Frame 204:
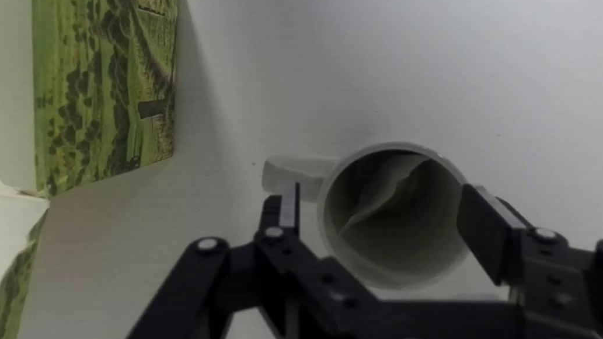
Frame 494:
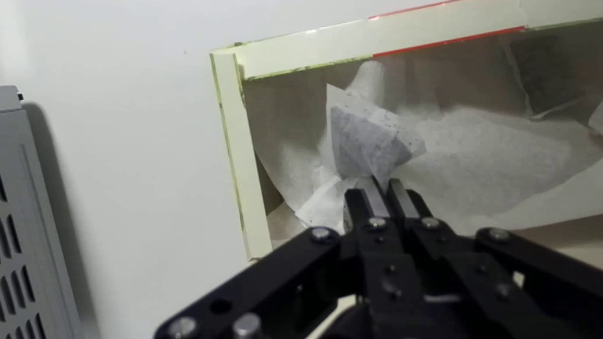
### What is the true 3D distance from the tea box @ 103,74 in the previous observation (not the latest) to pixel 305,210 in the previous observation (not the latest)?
16.3 centimeters

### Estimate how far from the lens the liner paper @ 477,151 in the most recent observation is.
24.5 centimeters

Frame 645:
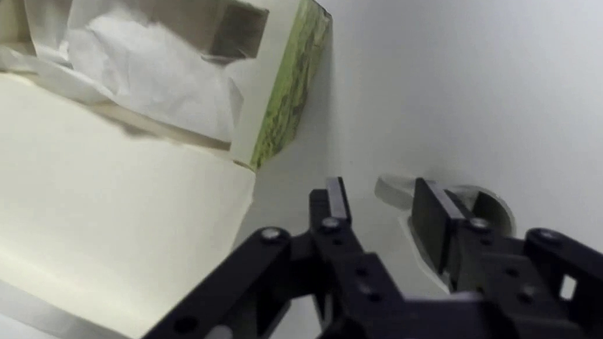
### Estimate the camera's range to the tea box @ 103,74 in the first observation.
23.2 centimeters

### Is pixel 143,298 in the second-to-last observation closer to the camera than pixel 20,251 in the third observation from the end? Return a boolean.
false

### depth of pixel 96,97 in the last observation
35.2 centimeters

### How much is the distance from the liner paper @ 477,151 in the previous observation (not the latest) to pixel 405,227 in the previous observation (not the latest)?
13.6 centimeters

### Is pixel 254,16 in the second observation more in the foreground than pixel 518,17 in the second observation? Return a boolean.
false

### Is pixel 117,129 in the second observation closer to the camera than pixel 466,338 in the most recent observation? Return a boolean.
false

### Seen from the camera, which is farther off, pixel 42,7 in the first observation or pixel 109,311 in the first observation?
pixel 109,311 in the first observation

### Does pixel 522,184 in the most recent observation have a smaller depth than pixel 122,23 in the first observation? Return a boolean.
false

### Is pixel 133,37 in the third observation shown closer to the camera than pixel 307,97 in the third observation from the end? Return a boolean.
false

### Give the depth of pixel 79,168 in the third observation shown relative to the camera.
33.9 centimeters

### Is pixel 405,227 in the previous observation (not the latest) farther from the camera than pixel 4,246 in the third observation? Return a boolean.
false

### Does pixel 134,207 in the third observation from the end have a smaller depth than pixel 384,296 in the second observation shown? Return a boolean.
false

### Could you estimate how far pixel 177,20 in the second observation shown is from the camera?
36.0 centimeters

